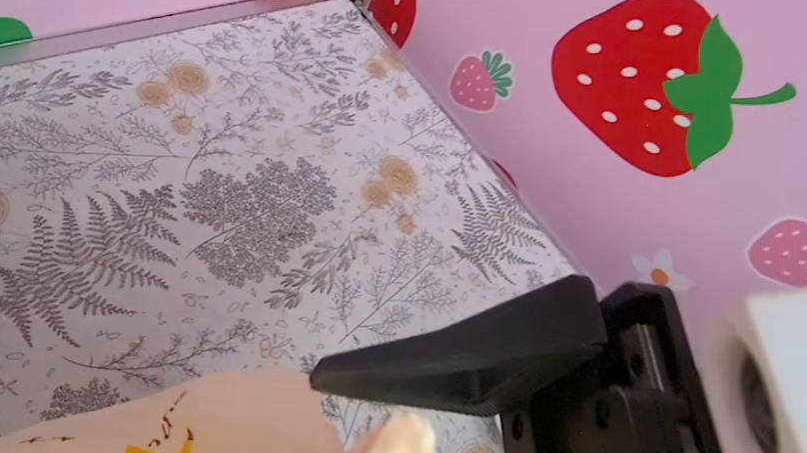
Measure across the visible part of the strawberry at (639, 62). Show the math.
Actual span ~ 17.1 cm
Opposite edges: (589, 18), (728, 141)
Span in the image = sqrt((728 - 589)**2 + (141 - 18)**2) = 186 px
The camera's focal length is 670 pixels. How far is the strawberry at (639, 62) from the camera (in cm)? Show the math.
Distance = focal length * actual span / span in the image = 670 * 17.1 / 186 = 61.6 cm
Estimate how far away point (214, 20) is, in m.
0.694
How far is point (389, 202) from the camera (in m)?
0.644
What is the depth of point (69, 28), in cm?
62.1
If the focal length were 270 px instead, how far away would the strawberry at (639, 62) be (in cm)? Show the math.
Distance = focal length * actual span / span in the image = 270 * 17.1 / 186 = 24.8 cm
